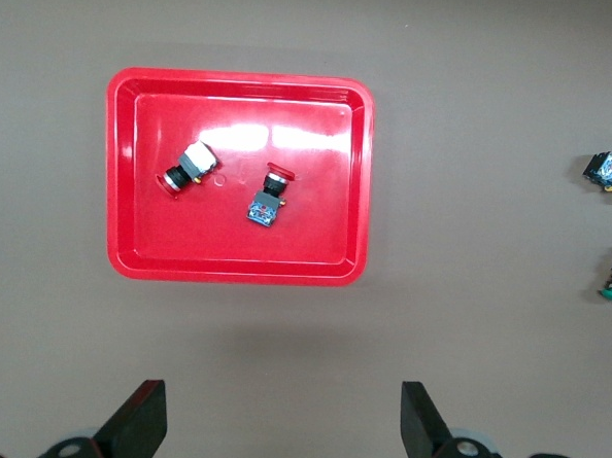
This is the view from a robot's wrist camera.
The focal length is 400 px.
Find the depth of the surface at (553, 137). Measure in cm. Just the number. 54.1
Please estimate how far the red tray seen at (318, 235) lies from the red buttons seen at (189, 168). Measure in cm. Just the number. 18.9
Estimate depth: the red tray seen at (318, 235). Measure in cm. Just the number. 54.3
Calculate the distance from the surface at (566, 211) to the surface at (482, 195). Measure in cm. Just the number. 12.2
Camera distance of the red buttons seen at (189, 168)? Measure in cm. Just the number. 50.2
